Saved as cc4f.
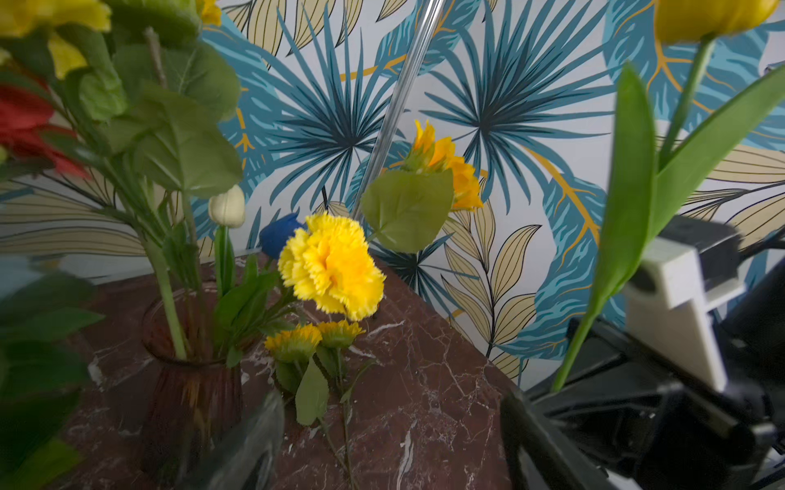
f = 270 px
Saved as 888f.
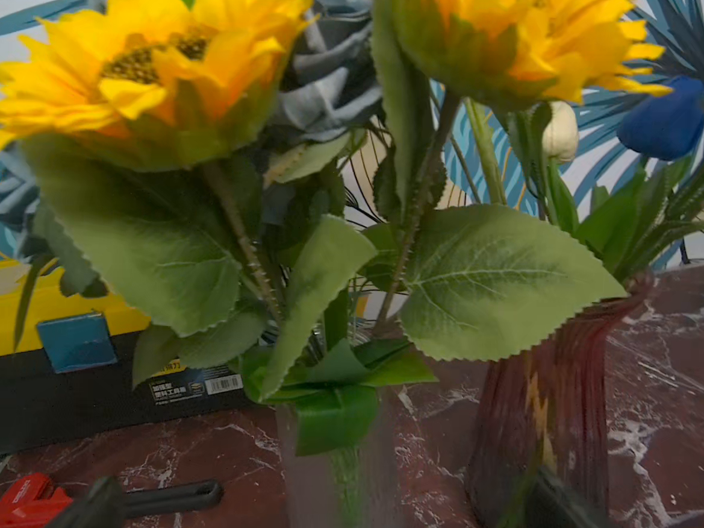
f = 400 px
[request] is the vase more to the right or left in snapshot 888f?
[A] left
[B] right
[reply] B
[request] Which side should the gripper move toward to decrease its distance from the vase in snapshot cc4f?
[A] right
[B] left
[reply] B
